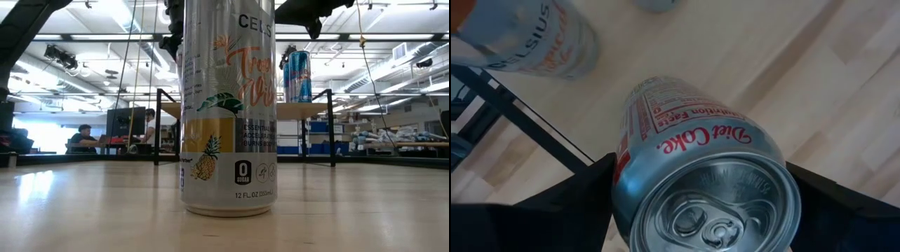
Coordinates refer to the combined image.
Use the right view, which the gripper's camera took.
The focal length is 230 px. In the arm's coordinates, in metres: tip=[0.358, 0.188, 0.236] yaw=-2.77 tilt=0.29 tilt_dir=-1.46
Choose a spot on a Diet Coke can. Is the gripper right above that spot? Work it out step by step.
Diet Coke can: at (700, 171)
Spot straight below the gripper: (697, 168)
Offset right in the image ≈ -0.006 m
Offset up in the image ≈ 0.009 m
Image right, in the arm's axes = (cos(yaw), sin(yaw)) = (cos(-2.77), sin(-2.77)) = (-0.932, -0.363)
Image up, in the arm's axes = (-sin(yaw), cos(yaw)) = (0.363, -0.932)
Move = offset right · image right + offset up · image up = -0.006 · (-0.932, -0.363) + 0.009 · (0.363, -0.932) = (0.009, -0.006) m
New position = tip + move = (0.358, 0.188) + (0.009, -0.006) = (0.367, 0.182) m
Length of the move = √(0.009² + (-0.006)²) = 0.011 m
Lined up (within 0.02 m)? 0.011 < 0.02, so yes
